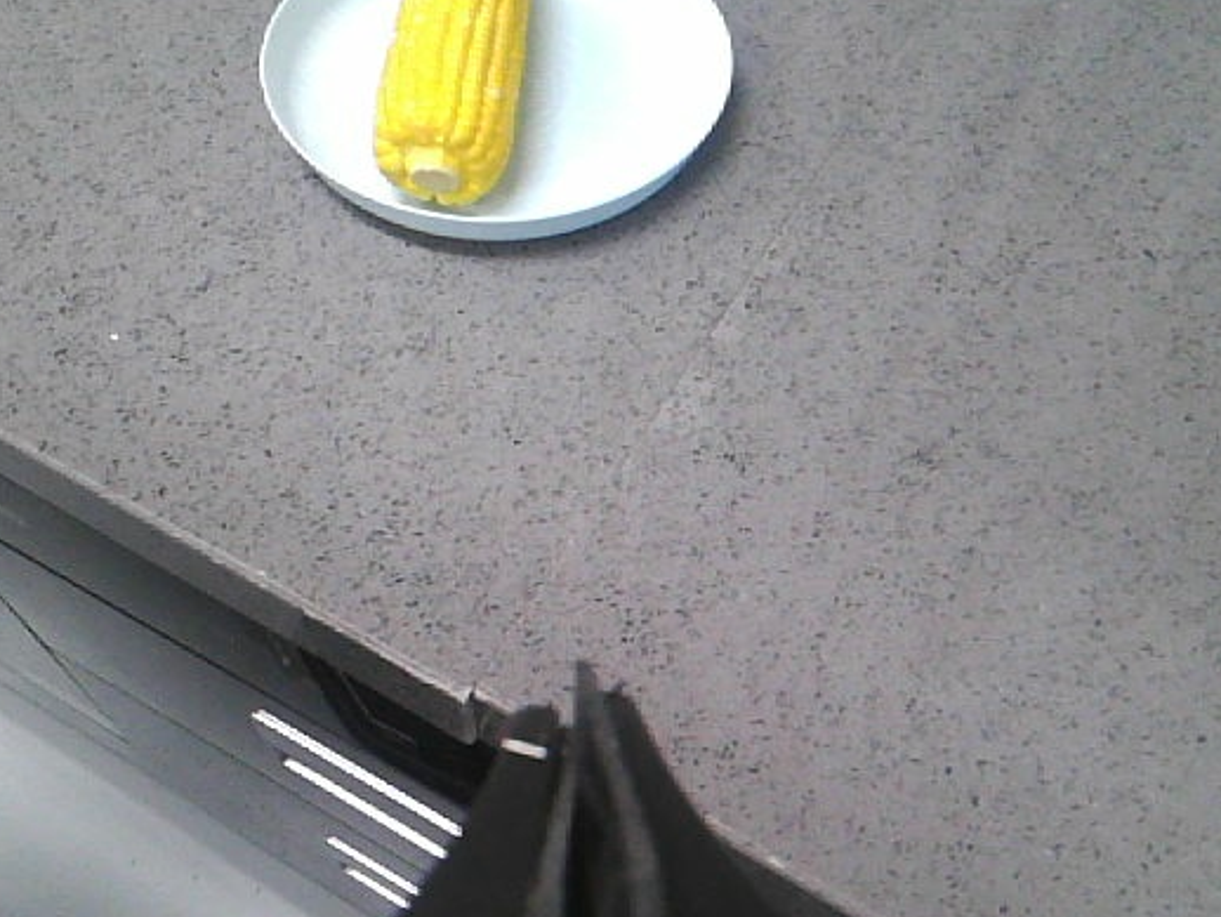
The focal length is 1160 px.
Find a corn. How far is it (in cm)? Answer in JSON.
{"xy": [456, 60], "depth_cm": 41.3}
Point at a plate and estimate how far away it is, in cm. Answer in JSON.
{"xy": [625, 69], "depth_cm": 48.0}
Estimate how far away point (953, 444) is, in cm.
38.7
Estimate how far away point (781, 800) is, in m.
0.322
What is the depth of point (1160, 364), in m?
0.406
